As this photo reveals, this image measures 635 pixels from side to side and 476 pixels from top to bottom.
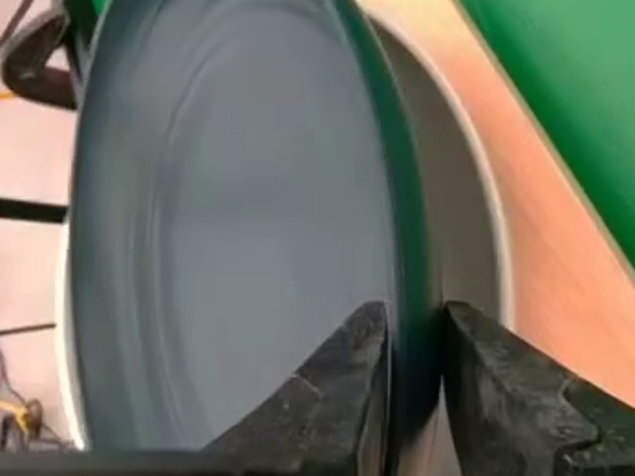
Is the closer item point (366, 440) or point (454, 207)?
point (366, 440)

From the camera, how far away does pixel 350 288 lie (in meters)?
0.145

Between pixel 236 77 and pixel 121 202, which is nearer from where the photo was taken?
pixel 236 77

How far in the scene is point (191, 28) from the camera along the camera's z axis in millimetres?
186

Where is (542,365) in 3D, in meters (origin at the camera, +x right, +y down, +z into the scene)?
(0.029, 0.017, 0.075)

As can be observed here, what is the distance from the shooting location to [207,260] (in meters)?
0.195

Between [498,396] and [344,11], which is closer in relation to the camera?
[498,396]

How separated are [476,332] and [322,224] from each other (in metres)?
0.073

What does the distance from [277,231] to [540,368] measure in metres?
0.106

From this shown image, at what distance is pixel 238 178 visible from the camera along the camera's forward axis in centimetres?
18.3

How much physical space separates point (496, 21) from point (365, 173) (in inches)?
3.36

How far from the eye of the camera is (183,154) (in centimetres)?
20.2

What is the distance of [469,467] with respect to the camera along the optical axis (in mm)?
88

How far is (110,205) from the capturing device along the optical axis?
0.225 meters

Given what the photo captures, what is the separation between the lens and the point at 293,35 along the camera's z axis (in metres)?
0.155

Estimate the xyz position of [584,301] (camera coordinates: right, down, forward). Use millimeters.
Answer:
(59, 14, 126)

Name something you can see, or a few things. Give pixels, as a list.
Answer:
- white plate (469,218)
